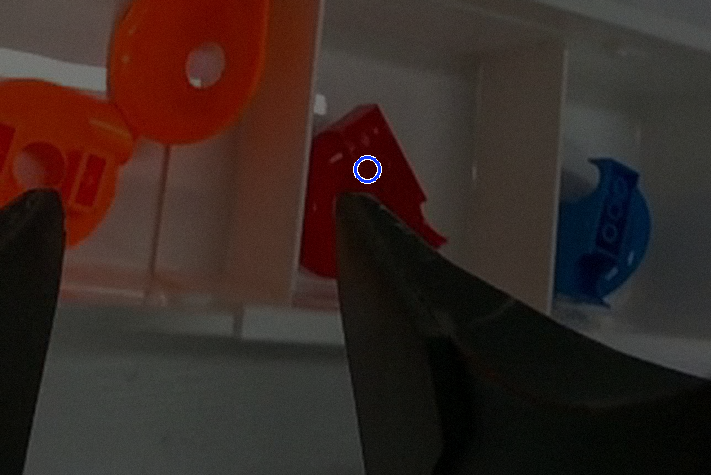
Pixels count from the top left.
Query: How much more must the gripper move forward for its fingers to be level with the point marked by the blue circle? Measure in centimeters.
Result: Approximately 6.4 cm
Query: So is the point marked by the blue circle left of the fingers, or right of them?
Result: Right
